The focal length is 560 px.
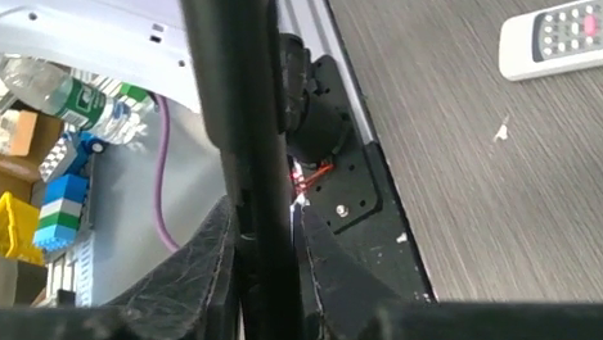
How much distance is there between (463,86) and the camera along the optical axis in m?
0.48

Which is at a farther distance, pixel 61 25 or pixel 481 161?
pixel 481 161

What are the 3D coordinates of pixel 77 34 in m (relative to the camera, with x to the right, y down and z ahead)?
(-0.160, -0.098, 0.388)

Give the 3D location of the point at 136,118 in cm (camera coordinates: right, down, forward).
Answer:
(-25.1, -7.9, 83.6)

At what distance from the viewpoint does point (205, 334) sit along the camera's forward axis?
6.3 cm

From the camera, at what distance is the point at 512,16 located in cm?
47.0

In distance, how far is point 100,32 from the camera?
39.2 centimetres

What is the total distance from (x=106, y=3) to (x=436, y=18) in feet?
0.98

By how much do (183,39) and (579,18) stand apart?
29.5 centimetres

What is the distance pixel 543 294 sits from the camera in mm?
379

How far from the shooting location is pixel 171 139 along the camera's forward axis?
76.3 cm

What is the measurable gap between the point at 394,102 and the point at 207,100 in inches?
17.96

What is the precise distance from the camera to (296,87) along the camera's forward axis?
0.47 meters

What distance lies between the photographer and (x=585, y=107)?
402 millimetres

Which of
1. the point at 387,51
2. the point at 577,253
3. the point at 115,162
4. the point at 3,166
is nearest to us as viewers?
the point at 577,253

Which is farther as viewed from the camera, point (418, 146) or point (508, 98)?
point (418, 146)

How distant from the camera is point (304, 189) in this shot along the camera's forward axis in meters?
0.55

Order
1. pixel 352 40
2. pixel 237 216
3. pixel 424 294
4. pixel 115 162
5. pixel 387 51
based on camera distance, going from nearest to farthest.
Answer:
pixel 237 216 < pixel 424 294 < pixel 387 51 < pixel 352 40 < pixel 115 162

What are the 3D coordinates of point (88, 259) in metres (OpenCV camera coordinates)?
(-0.308, 0.129, 0.794)

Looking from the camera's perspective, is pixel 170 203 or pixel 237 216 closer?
pixel 237 216

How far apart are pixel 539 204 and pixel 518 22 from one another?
0.15 metres

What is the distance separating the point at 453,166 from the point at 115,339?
0.44 metres

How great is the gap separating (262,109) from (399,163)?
42.2 cm
